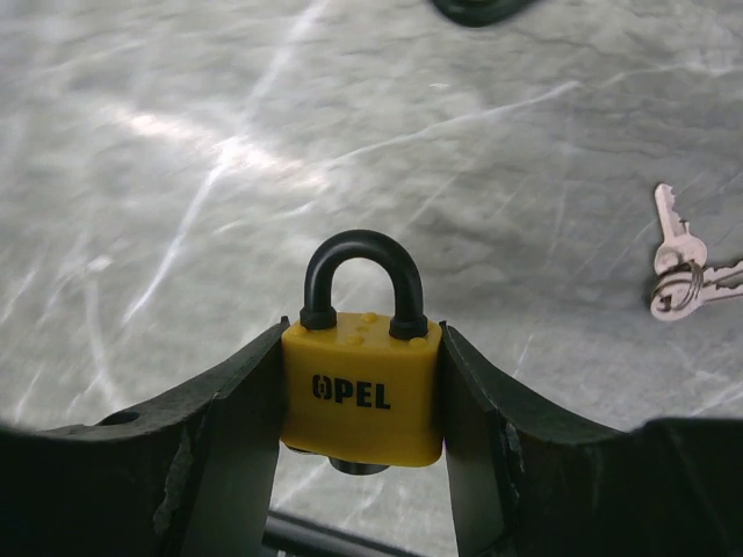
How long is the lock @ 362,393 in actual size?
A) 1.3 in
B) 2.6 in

B

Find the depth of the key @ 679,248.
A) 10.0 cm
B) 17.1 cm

B

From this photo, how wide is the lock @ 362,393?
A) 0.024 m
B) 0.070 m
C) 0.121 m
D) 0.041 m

D

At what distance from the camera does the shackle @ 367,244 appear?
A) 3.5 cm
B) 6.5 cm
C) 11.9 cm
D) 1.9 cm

C

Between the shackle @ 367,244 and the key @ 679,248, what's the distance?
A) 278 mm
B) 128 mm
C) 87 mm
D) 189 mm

B

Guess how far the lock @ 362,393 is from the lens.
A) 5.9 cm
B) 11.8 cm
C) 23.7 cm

B

